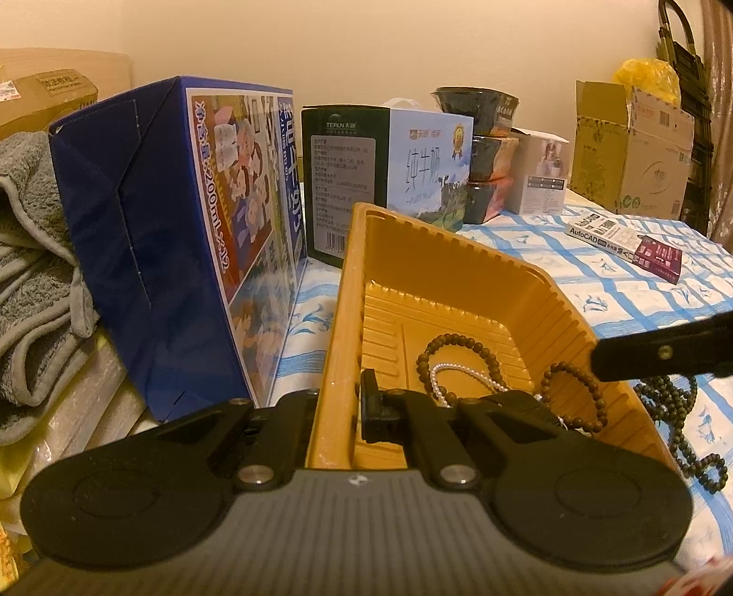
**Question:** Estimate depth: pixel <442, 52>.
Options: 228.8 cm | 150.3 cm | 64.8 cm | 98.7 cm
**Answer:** 98.7 cm

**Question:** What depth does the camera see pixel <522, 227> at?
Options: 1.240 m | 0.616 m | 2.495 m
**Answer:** 0.616 m

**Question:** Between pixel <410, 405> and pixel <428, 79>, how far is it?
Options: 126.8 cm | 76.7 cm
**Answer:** 126.8 cm

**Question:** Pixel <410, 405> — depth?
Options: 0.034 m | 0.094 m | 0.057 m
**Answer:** 0.094 m

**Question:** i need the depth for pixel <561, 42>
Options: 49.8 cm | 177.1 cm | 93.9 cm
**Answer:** 93.9 cm

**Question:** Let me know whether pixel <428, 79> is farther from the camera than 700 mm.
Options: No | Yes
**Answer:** Yes

